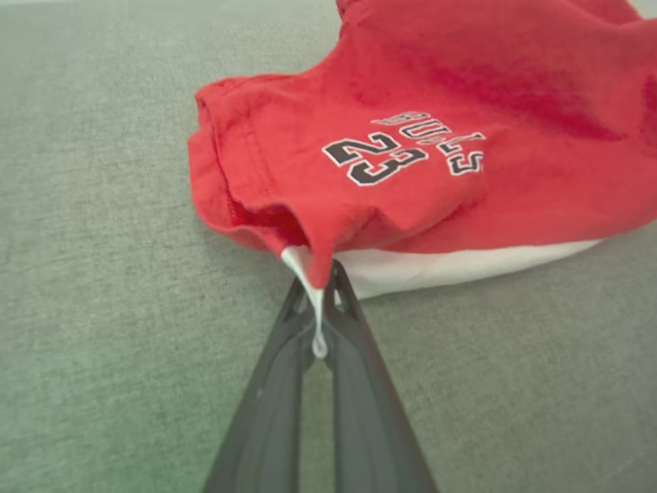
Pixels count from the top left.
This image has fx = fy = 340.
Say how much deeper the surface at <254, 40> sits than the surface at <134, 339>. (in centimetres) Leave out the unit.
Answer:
12.4
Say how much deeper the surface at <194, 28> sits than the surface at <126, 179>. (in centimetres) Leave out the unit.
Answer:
9.3
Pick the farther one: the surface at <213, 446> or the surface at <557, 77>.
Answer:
surface at <557, 77>
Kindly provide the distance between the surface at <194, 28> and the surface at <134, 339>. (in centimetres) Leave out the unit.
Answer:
22.4
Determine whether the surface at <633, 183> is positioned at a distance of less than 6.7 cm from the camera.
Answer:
no
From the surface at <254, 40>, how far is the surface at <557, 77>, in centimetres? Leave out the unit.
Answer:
18.4
